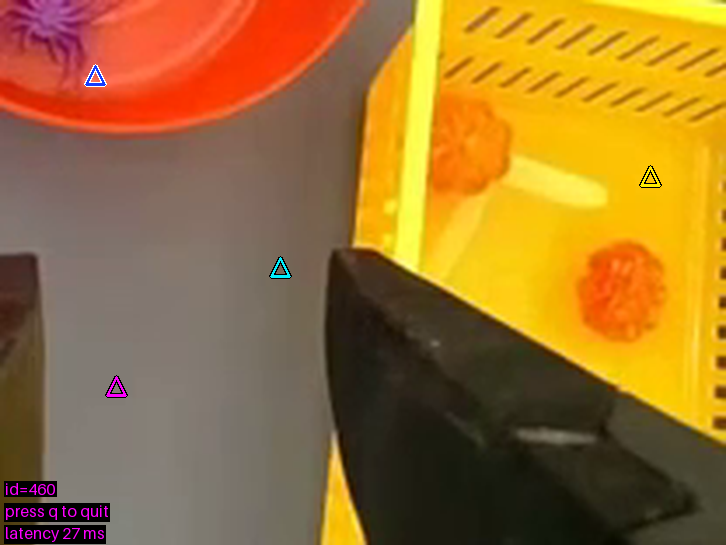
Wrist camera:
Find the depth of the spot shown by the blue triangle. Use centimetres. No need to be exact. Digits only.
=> 25
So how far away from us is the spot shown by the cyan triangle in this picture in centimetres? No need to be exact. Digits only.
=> 27
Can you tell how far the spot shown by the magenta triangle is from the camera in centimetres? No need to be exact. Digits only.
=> 25
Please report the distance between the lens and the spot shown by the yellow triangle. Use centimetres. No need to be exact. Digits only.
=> 30
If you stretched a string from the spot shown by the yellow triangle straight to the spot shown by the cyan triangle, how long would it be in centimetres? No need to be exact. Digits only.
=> 10
